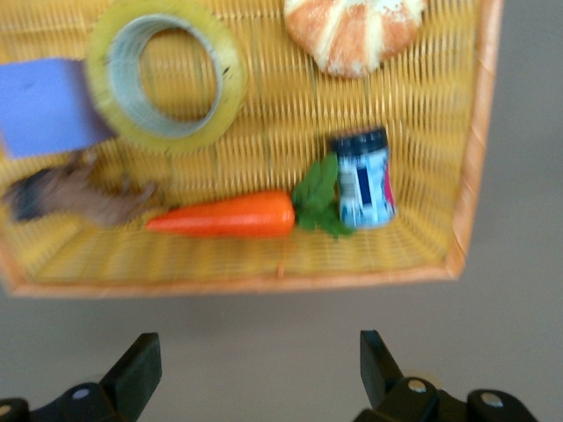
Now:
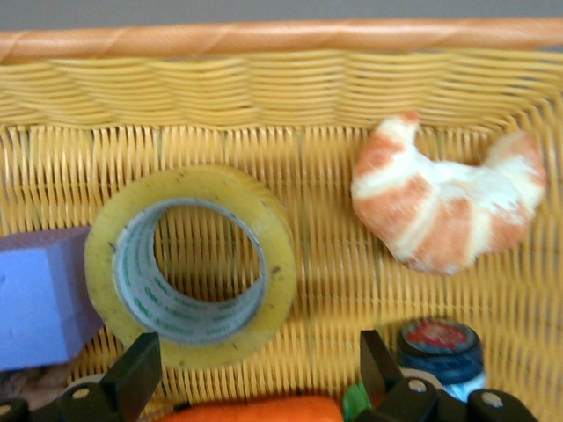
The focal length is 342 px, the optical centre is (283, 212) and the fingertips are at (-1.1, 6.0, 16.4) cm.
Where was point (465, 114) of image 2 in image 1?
out of view
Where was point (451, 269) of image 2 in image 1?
[356, 66]
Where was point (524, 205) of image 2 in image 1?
[406, 6]
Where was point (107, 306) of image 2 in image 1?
[107, 109]
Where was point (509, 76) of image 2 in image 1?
out of view
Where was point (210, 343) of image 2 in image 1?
[184, 135]
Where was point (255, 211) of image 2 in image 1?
[206, 21]
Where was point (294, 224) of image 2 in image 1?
[247, 53]
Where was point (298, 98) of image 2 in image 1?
out of view
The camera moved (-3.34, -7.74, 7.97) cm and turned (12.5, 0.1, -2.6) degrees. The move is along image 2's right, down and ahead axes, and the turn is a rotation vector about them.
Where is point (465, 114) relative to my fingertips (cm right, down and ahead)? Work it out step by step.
Same point in image 1: out of view, so can't triangulate
Estimated depth: about 18.8 cm
Right of the camera: about 10.2 cm
Down from the camera: about -5.4 cm
Offset = (right, down, depth) - fingertips = (10.2, -5.4, 18.8) - (-1.1, 6.0, 16.4) = (11.3, -11.4, 2.4) cm
Would the fingertips close on that exact spot? no
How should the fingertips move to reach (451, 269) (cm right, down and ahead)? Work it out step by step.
Same point in image 1: (356, 66)
Lens distortion: small
Without the rotation = (356, 66) rotated by (-12.5, -0.1, 2.6) degrees = (355, 151)
Parallax in y = 151 - 269 = -118 px
Pixels from centre = 151 - 212 = -61 px
Depth = (focal length * move down - pixels from centre * move ahead) / parallax = (342 * (-7.74) - (-61) * 7.97) / (-118) = (-2647.08 - (-486.17)) / (-118) = -2160.91 / (-118) = 18.3 cm
Right of the camera = (x - centre x) * depth / focal length = (451 - 283) * 18.3 / 342 = 9.0 cm
Down from the camera = (y - centre y) * depth / focal length = (269 - 212) * 18.3 / 342 = 3.1 cm
Offset = (right, down, depth) - fingertips = (9.0, 3.1, 18.3) - (-1.1, 6.0, 16.4) = (10.1, -2.9, 1.9) cm
Would the fingertips close on that exact spot? no
